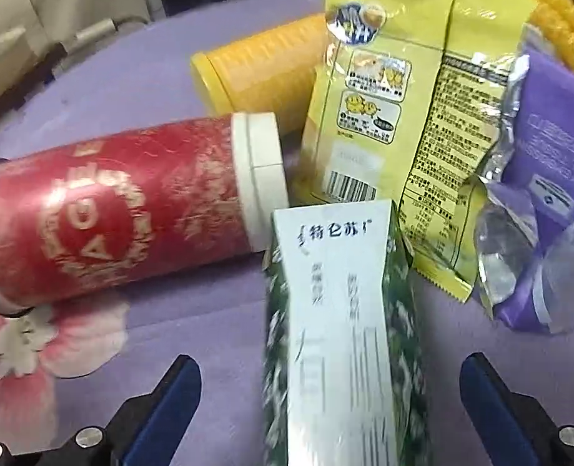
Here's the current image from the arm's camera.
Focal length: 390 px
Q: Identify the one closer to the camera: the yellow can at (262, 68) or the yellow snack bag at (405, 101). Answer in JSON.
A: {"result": "yellow snack bag"}
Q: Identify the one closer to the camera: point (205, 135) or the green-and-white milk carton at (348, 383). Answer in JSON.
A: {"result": "green-and-white milk carton at (348, 383)"}
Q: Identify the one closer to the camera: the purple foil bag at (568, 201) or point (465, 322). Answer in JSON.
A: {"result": "purple foil bag at (568, 201)"}
